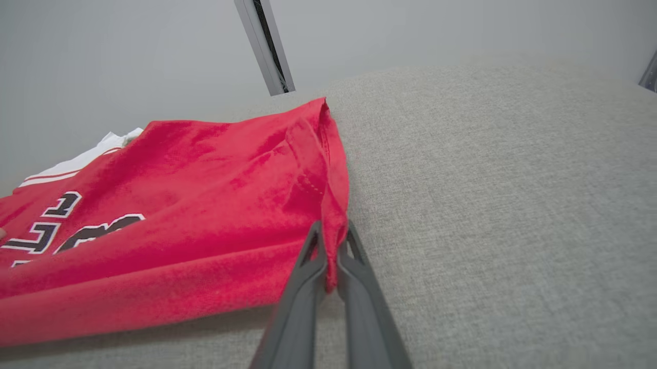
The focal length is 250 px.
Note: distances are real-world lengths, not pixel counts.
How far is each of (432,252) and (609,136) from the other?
17.1cm

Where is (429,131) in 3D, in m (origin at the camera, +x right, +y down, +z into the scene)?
(0.083, -0.060, 0.206)

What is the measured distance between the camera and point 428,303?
11.7cm

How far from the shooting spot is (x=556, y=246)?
126mm

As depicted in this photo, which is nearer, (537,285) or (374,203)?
(537,285)

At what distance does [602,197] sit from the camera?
0.140m

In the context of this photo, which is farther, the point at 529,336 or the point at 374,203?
the point at 374,203

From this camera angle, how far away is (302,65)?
0.607 m

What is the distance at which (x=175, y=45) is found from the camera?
21.36 inches

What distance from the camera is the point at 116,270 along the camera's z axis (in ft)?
0.462

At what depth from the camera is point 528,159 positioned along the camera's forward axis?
0.553 ft

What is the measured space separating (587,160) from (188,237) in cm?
25.8

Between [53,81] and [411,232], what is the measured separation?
0.864 metres

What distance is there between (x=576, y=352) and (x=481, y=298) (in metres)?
0.039

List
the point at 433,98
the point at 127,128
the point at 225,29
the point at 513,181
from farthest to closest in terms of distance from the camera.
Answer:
the point at 127,128 > the point at 225,29 > the point at 433,98 > the point at 513,181

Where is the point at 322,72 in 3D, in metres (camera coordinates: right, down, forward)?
(-0.014, -0.327, 0.619)

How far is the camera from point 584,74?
24.3 centimetres

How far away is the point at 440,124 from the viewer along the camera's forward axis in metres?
0.211

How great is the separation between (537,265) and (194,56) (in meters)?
0.701

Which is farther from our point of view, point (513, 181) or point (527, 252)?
point (513, 181)

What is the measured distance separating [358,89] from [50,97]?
77.6 centimetres

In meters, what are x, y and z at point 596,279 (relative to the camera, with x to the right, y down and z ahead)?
(0.126, 0.035, 0.113)

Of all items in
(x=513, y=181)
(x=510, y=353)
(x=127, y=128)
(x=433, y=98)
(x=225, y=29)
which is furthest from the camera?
(x=127, y=128)
